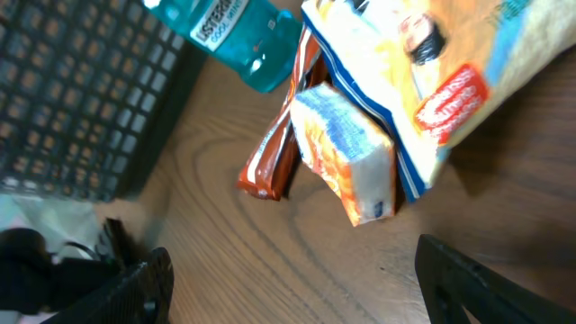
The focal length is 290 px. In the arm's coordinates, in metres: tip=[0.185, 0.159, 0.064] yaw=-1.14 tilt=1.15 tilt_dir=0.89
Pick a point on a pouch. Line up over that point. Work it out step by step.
Pouch: pixel (346, 163)
Going straight down, the gripper lands at: (396, 290)
Offset right in the image: about 0.012 m (as if seen from straight overhead; perspective puts the point's pixel left of the landing spot)
Offset up in the image: about 0.045 m
Image right, in the arm's axes = (cos(yaw), sin(yaw)) = (cos(-1.14), sin(-1.14)) = (0.418, -0.909)
Image up, in the arm's axes = (-sin(yaw), cos(yaw)) = (0.909, 0.418)
Move = offset right * image right + offset up * image up = 0.012 * (0.418, -0.909) + 0.045 * (0.909, 0.418) = (0.046, 0.008) m
Target = tip + move = (0.185, 0.159) + (0.046, 0.008) = (0.231, 0.167) m
Length of the move = sqrt(0.046^2 + 0.008^2) = 0.047 m
Lined up already (within 0.02 m)? 0.047 >= 0.02, so no
